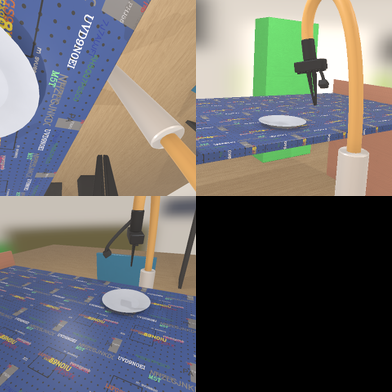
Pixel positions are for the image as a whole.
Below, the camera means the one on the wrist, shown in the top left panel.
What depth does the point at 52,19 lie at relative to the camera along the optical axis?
5.20 inches

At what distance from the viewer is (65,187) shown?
2014 millimetres

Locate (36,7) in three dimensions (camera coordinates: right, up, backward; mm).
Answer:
(-66, 97, -123)

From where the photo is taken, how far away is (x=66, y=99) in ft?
0.644

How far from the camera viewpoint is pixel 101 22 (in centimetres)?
14.6

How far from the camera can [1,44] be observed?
0.121 meters

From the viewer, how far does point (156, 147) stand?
0.322 m

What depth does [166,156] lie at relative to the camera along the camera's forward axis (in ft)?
7.143

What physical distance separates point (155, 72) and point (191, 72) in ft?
1.303

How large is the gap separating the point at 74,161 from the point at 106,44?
1.766 meters

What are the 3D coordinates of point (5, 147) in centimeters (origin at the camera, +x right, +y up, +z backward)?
(-18.4, -9.8, -22.5)

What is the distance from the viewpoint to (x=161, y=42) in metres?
0.941

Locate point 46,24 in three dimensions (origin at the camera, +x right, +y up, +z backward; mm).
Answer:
(-60, 85, -133)

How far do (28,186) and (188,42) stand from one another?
4.390ft

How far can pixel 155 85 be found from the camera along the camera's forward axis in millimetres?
1174
